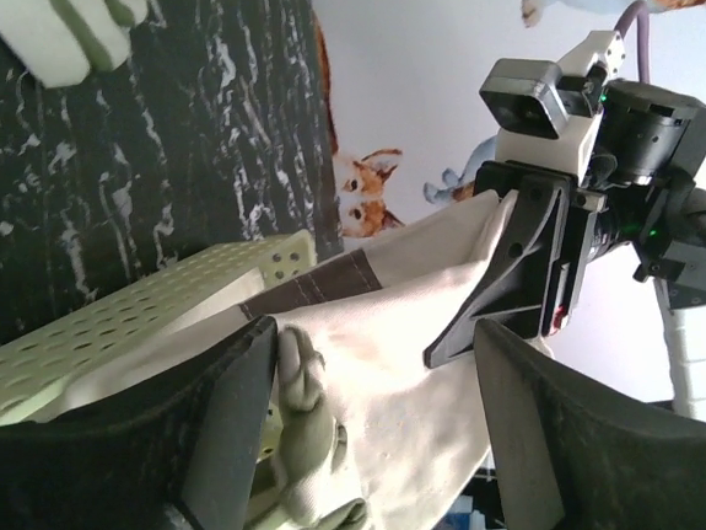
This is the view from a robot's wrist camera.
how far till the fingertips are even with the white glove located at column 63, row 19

I'd say 17.9 cm.

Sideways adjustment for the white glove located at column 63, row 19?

My estimate is 16.8 cm to the left.

